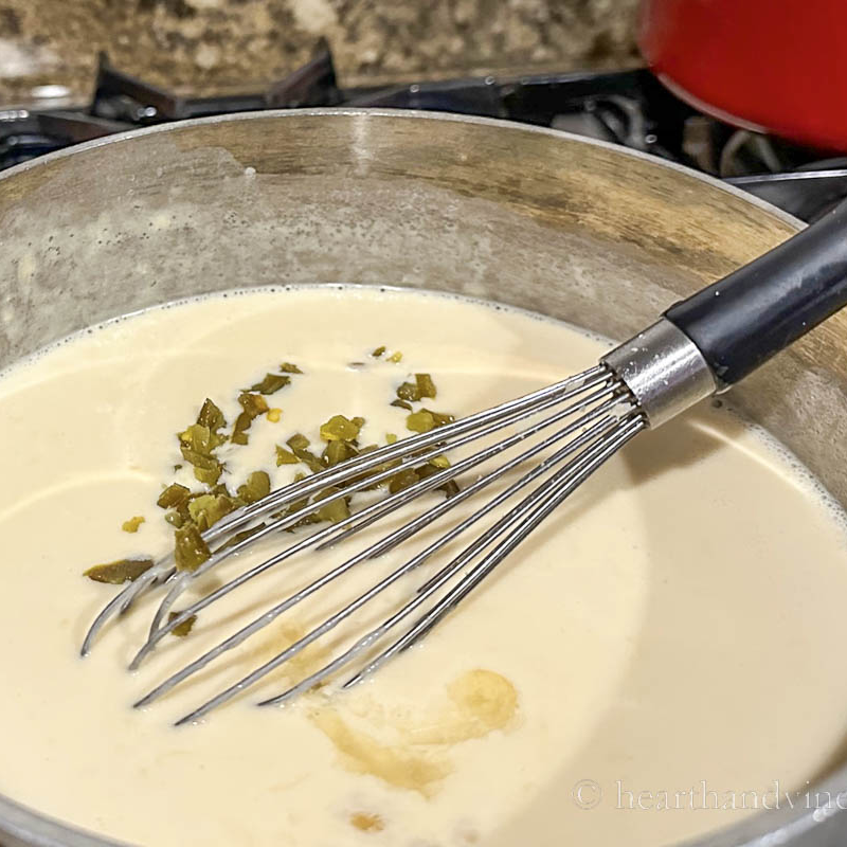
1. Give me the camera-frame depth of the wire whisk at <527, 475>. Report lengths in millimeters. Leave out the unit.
353
